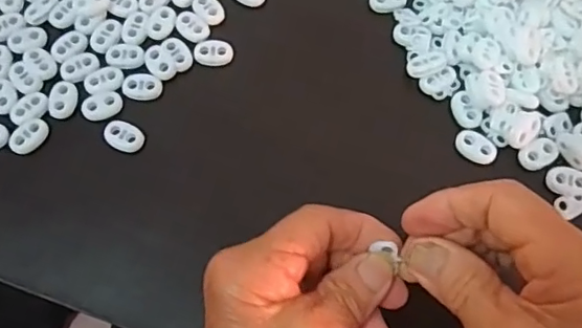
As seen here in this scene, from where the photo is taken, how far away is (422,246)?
24.8cm

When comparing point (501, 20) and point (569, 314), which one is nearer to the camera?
point (569, 314)

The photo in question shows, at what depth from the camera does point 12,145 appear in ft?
1.05

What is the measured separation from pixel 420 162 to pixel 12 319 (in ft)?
2.82

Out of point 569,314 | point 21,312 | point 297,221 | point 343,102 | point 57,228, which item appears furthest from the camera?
point 21,312

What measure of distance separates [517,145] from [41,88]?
26.8 centimetres

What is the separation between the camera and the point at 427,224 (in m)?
0.25

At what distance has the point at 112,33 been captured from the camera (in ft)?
1.14

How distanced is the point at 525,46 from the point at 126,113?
22.7cm

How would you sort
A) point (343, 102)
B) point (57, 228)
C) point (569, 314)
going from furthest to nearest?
1. point (343, 102)
2. point (57, 228)
3. point (569, 314)

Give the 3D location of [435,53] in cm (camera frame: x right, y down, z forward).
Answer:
(8.4, -6.4, 34.4)

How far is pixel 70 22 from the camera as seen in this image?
13.74 inches

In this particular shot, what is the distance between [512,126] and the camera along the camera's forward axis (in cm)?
32.6

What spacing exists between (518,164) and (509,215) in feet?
0.37

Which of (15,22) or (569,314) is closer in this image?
(569,314)

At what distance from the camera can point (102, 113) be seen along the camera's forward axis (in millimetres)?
329

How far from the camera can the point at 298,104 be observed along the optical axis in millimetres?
336

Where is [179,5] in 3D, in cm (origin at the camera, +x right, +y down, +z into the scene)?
(-6.8, -9.6, 35.6)

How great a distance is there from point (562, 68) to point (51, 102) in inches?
11.24

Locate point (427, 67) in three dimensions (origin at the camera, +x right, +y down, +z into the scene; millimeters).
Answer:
(78, -55, 341)

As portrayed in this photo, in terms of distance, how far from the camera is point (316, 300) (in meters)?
0.24

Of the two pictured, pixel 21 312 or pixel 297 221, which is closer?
pixel 297 221
